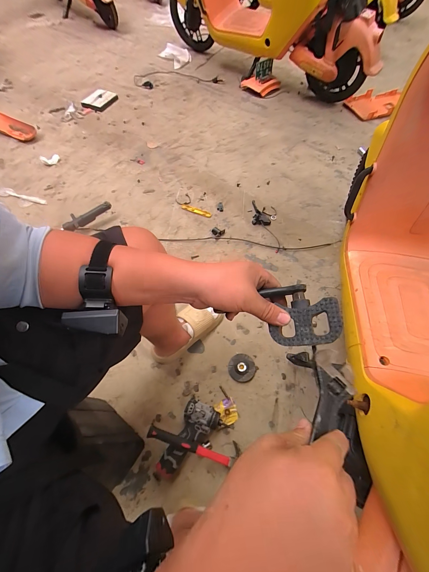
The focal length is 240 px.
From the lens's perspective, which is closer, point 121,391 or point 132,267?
point 132,267

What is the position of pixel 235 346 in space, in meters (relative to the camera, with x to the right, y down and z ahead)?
(0.074, 0.220, 0.854)

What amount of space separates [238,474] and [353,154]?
1769 millimetres

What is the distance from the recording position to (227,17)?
5.704ft

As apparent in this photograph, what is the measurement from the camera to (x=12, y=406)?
311 millimetres

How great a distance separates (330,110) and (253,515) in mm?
2202

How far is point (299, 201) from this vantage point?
1223mm

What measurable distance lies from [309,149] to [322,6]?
843mm

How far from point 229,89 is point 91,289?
2.140 m

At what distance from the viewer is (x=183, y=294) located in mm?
295

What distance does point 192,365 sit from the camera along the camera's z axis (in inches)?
32.55

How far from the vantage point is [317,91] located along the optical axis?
1870 mm

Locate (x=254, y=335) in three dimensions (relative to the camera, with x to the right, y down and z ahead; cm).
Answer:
(14.8, 18.3, 88.4)

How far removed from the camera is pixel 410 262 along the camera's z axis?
0.665 m

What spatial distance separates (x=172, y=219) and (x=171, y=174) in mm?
326

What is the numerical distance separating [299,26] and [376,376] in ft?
7.123

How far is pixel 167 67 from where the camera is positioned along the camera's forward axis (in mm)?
1998

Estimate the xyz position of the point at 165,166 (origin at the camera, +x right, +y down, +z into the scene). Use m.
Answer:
(-0.279, -0.675, 1.335)

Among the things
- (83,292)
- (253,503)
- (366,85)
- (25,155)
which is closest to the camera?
(253,503)

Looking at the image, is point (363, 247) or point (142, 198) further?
point (142, 198)

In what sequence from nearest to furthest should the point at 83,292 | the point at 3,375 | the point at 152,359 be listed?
the point at 83,292, the point at 3,375, the point at 152,359

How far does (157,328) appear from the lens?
1.796ft
